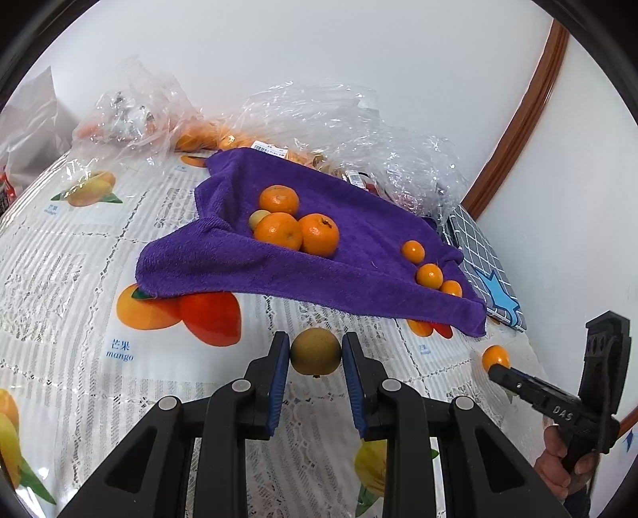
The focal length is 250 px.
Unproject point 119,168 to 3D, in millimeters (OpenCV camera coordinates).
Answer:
(-228, -125, 196)

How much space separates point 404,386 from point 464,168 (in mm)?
756

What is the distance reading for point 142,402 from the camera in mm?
88

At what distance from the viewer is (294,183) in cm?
32.0

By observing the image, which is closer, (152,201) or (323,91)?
(152,201)

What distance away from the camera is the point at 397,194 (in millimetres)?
440

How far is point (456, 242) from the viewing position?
0.41 m

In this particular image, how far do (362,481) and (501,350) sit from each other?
19.5cm

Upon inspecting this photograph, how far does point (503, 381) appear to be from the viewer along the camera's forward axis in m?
0.17

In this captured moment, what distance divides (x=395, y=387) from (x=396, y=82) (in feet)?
1.87

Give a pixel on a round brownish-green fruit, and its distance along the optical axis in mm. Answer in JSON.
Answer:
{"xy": [314, 351], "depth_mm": 110}

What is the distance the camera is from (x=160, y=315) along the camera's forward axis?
126mm

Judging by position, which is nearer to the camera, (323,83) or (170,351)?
(170,351)

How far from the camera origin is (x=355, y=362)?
9.3 centimetres

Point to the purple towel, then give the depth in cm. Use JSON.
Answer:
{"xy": [359, 271], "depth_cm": 18.8}

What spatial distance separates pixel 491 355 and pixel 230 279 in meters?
0.26

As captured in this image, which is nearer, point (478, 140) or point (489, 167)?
point (478, 140)

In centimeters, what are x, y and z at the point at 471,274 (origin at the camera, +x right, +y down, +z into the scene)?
(29.2, -0.3, 39.0)

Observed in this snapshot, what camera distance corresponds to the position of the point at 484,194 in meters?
0.62

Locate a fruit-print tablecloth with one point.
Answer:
(79,279)
